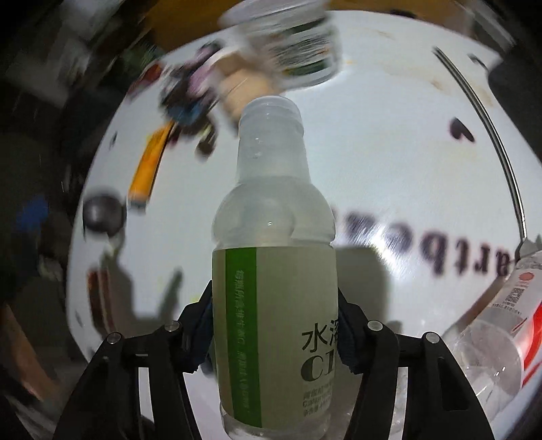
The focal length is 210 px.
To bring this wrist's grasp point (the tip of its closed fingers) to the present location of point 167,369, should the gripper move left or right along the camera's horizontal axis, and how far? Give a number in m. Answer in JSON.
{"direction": "left", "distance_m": 0.036}

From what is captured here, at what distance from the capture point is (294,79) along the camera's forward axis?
0.142 m

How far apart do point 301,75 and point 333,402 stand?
250 mm

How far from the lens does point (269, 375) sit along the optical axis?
0.066 m

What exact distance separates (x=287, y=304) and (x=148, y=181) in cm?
20.1

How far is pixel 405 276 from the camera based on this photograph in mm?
106

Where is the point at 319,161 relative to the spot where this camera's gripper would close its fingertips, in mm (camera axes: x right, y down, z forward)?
(31, -86, 7)

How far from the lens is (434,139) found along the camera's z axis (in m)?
0.107

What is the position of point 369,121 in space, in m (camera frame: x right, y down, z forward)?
(0.072, -0.083, 0.127)

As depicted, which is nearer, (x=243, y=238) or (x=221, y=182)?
(x=243, y=238)

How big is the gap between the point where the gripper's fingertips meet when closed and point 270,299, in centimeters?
5.9

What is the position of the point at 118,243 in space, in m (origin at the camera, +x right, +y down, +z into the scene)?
(-0.191, 0.013, 0.207)

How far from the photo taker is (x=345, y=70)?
14.0 centimetres

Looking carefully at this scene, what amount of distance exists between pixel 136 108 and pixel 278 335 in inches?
16.15

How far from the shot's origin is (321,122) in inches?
5.52

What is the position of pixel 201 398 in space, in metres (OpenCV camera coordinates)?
(-0.066, 0.151, 0.138)

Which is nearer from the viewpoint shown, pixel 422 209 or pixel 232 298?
pixel 232 298

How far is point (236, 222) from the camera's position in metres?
0.086

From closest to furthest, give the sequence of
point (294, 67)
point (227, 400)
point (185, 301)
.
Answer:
point (227, 400)
point (294, 67)
point (185, 301)

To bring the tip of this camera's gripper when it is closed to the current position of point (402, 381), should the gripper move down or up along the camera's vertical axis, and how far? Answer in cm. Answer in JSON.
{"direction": "down", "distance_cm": 6.2}

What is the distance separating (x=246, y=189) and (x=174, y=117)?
144mm

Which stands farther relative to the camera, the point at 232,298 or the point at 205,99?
the point at 205,99

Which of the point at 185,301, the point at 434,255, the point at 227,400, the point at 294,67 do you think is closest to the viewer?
the point at 227,400

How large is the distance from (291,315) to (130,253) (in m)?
0.206

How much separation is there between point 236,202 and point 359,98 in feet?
0.441

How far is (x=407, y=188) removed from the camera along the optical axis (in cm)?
11.3

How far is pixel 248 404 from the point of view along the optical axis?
0.064 m
